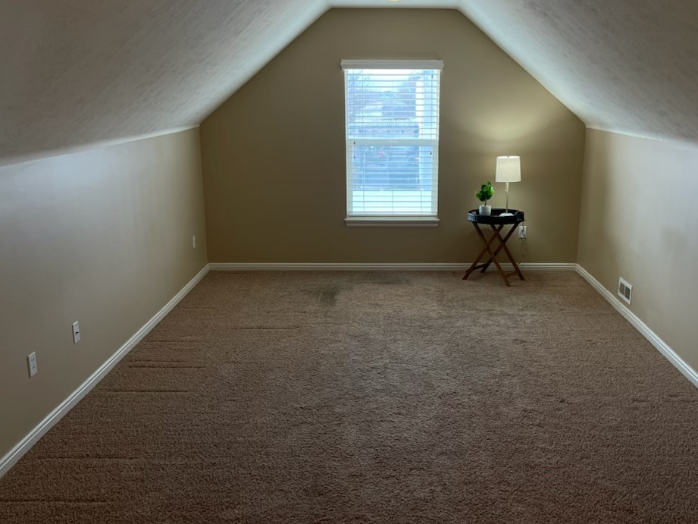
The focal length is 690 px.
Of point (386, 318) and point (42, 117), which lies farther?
point (386, 318)

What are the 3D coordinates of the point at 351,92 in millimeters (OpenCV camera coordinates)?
(24, -1473, 6063)

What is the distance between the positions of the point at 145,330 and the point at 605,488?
3114 mm

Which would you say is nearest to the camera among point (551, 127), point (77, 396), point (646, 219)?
point (77, 396)

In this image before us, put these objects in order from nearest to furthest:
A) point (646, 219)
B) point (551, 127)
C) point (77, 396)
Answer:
point (77, 396) → point (646, 219) → point (551, 127)

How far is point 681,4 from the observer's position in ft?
7.73

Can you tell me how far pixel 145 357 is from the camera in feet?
14.2

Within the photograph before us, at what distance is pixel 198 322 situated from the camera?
196 inches

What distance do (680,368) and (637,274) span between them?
96cm

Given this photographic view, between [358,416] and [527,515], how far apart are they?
1089 mm

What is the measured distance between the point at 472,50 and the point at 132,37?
3.63m

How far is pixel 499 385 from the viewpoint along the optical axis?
3.81 m

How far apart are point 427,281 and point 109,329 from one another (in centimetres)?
276

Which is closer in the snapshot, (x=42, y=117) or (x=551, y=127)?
(x=42, y=117)

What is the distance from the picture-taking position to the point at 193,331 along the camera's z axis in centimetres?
478

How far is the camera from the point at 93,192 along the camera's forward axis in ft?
12.9

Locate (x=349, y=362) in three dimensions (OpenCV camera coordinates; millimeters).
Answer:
(3, 610, 4182)

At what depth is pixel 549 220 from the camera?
6.15m

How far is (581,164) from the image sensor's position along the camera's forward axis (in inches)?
237

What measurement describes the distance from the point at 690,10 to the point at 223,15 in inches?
91.3

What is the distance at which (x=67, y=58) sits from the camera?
2.61 meters

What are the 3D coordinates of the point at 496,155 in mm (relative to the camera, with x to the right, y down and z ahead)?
(1304, -945, 6081)
